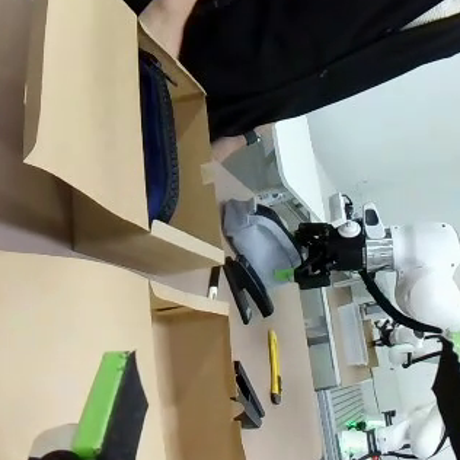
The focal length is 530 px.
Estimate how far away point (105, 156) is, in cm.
40.5
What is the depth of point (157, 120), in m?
0.557
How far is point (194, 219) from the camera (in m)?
0.631
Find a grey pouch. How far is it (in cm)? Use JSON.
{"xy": [256, 233], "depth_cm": 90.6}
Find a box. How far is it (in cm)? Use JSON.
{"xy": [34, 320], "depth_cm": 30.6}
